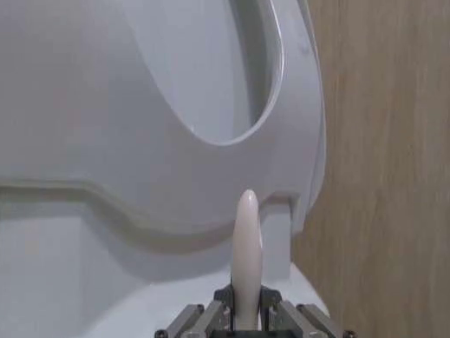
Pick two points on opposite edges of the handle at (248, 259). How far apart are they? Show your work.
Real span ≈ 2.0 cm
Endpoints: (233, 259), (262, 260)
Span in pixels = sqrt((262 - 233)^2 + (260 - 259)^2) = 29 px
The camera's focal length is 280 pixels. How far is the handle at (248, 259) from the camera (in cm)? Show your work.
Distance = focal length * real span / span in pixels = 280 * 2.0 / 29 = 19.3 cm
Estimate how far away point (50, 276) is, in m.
0.20
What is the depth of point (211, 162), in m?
0.28
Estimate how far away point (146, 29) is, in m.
0.30
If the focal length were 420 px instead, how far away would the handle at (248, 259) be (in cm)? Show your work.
Distance = focal length * real span / span in pixels = 420 * 2.0 / 29 = 29.0 cm
